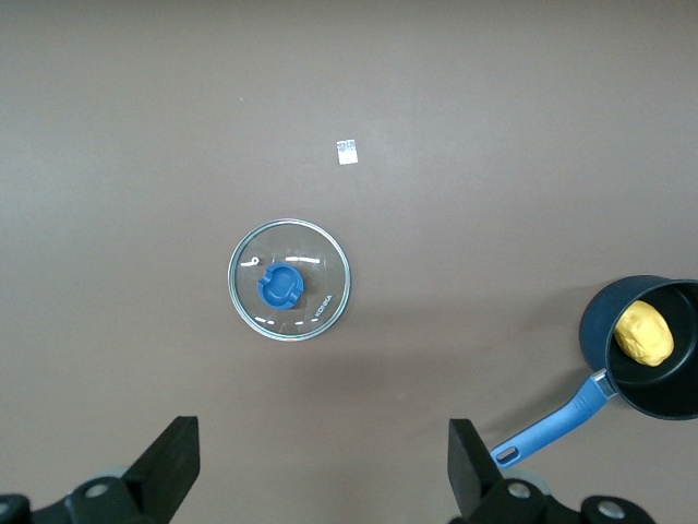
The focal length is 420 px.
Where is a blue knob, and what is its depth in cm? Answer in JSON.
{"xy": [279, 288], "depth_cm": 54.5}
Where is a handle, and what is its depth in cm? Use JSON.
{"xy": [594, 392], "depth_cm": 50.3}
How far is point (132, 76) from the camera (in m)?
0.573
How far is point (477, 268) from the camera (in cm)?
57.5
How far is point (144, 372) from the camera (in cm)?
62.5
